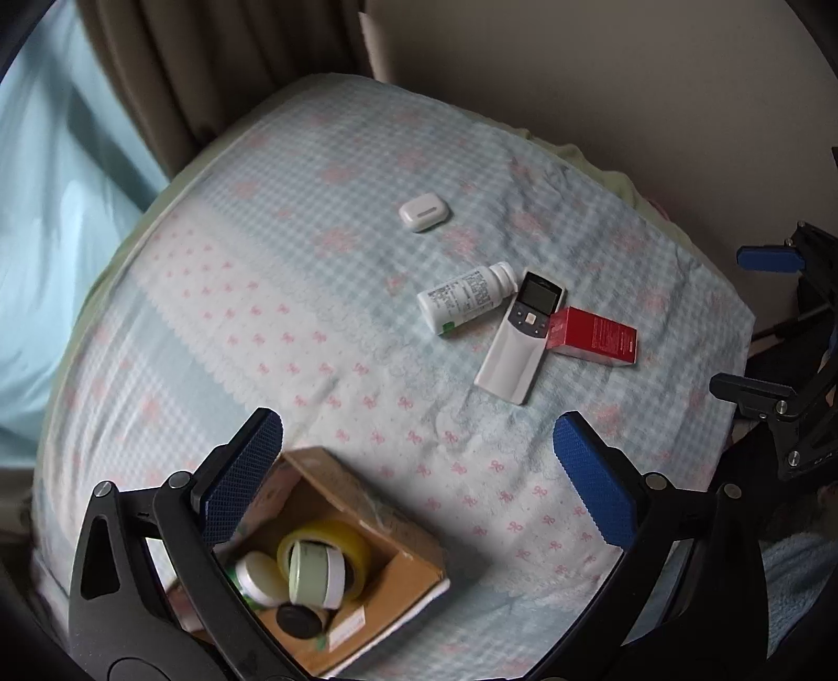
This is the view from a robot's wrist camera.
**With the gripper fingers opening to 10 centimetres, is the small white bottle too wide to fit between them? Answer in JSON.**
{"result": false}

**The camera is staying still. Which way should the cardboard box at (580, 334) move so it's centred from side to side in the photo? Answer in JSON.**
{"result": "left"}

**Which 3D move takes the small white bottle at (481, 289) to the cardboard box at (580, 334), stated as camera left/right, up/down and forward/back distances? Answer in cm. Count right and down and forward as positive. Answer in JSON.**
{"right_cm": 10.5, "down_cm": 4.9, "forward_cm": -2.9}

